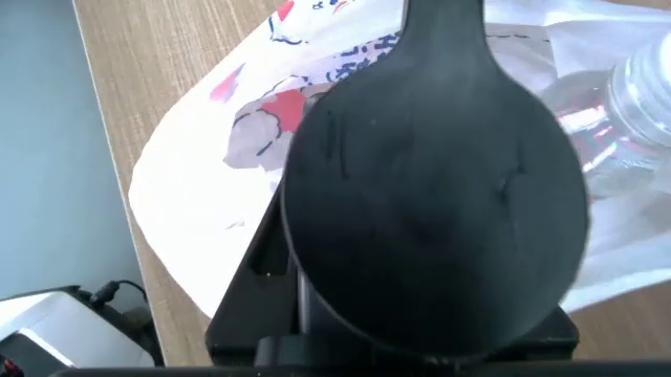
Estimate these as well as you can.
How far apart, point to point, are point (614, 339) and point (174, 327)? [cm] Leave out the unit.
33.5
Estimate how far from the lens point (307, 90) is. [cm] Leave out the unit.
27.1
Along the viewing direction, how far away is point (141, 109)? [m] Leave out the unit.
0.268
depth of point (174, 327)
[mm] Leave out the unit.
230
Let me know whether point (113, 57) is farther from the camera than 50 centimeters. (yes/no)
no
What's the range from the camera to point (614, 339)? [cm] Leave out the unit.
26.6
